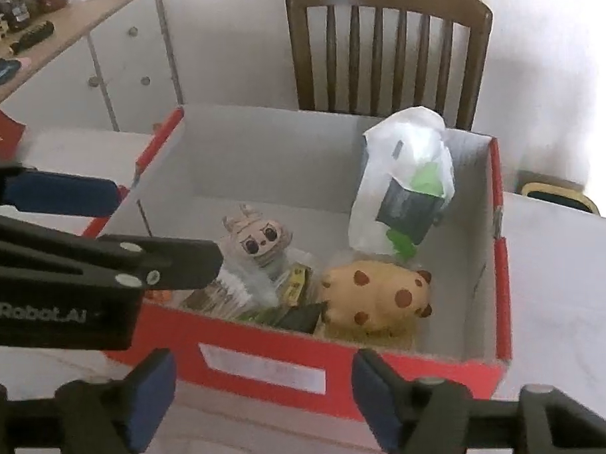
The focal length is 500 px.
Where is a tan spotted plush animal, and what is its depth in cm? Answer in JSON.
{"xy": [377, 299], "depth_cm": 31.2}
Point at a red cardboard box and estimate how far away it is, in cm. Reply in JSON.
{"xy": [277, 370], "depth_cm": 29.3}
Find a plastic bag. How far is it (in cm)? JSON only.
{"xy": [406, 189], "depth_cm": 34.6}
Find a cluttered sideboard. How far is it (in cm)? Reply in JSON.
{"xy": [117, 56], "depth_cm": 100.6}
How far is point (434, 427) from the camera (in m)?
0.076
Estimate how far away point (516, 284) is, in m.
0.389
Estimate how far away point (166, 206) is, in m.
0.433
